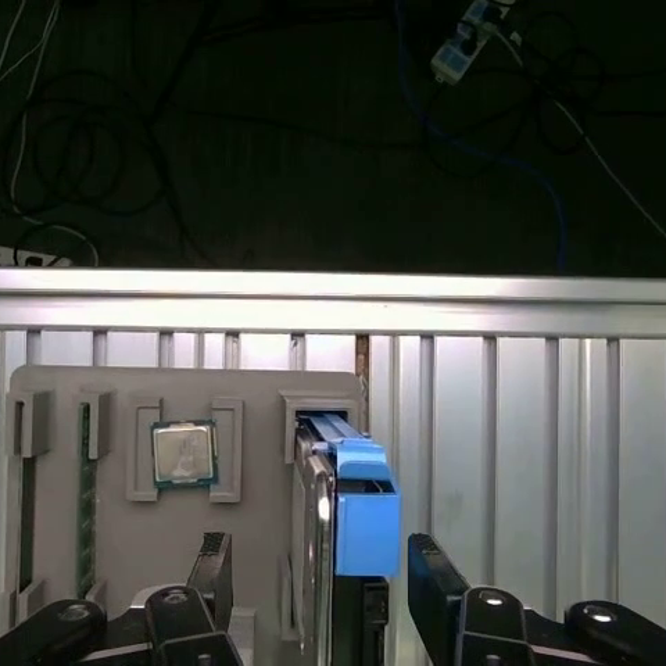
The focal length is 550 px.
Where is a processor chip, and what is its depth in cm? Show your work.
Location: (183, 447)
Edges: (152, 455), (215, 452)
Apparent size = √((215 − 152)² + (455 − 452)²) = 63 px
True size ≈ 3.5 cm
Depth = focal length × true size / apparent size = 550 × 3.5 / 63 = 30.6 cm
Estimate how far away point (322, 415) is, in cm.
29.5
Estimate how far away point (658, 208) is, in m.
1.213
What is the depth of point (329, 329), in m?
0.337
